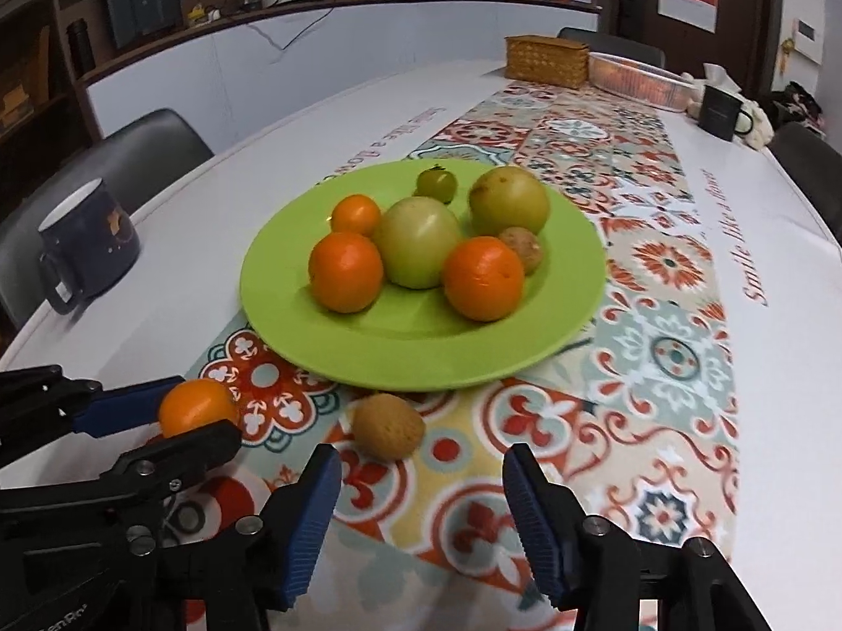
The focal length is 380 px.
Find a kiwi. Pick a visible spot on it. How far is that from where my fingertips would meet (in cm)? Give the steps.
Where the fingertips would meet: at (425, 454), depth ≈ 12.9 cm
Kiwi: at (388, 425), depth ≈ 13.8 cm
Forward = object depth - fingertip depth = 13.8 - 12.9 = 0.9 cm
Right of the fingertips ≈ -1.3 cm
Down from the fingertips ≈ -0.9 cm
Distance = √(forward² + right² + down²) = √(0.9² + (-1.3)² + (-0.9)²) = 1.8 cm
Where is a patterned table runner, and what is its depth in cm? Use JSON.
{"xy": [657, 369], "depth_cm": 17.1}
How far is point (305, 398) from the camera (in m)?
0.17
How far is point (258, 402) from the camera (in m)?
0.17
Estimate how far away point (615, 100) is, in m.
0.55
